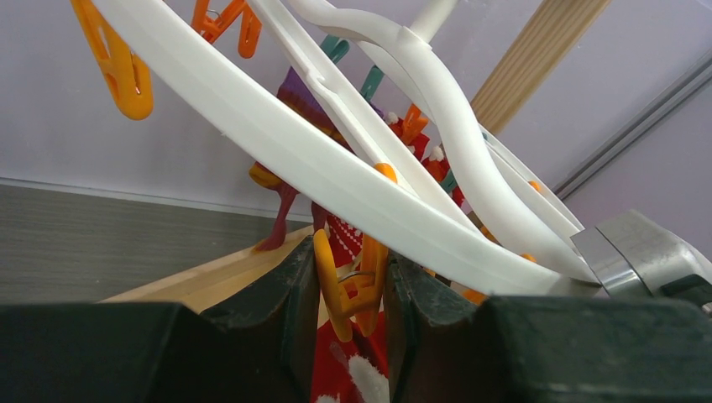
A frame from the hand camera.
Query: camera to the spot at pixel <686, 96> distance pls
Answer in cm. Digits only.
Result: 62.5
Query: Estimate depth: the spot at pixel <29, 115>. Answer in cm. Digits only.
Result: 50.7
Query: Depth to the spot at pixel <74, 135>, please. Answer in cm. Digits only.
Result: 54.1
